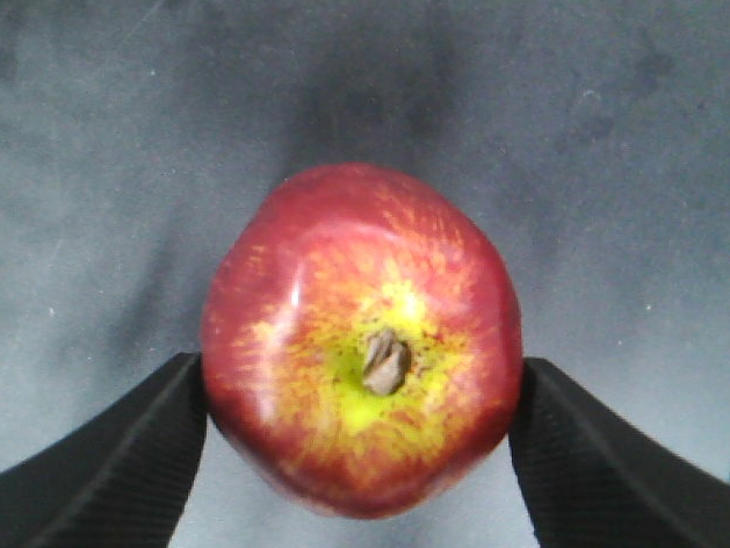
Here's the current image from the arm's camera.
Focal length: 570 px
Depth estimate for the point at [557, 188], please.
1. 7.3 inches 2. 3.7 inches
1
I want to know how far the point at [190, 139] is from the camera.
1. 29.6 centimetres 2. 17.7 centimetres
2
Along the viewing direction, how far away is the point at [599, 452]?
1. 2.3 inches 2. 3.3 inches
2
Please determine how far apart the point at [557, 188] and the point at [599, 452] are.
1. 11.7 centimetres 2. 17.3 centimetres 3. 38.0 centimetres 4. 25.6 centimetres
1
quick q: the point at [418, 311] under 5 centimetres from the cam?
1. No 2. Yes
1
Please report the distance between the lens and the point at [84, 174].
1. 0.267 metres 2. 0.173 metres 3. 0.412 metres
2
